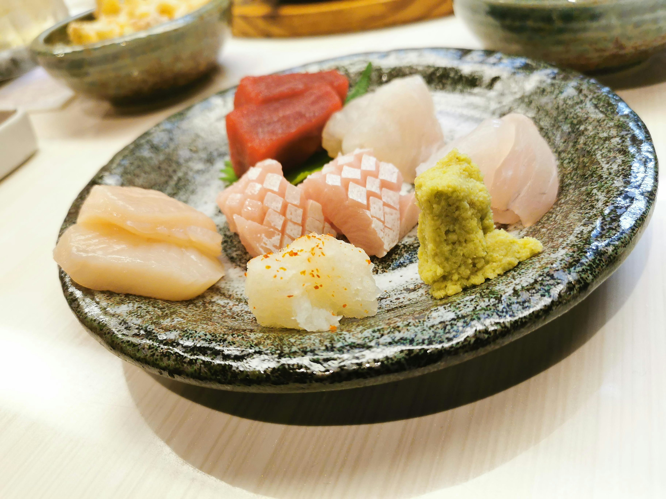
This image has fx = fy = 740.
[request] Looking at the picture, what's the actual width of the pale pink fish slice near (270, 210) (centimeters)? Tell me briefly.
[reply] About 3.3 cm across.
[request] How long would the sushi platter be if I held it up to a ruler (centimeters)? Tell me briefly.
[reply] 19.7 cm, roughly.
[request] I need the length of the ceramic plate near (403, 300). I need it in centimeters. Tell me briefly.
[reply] It measures roughly 17.5 cm.
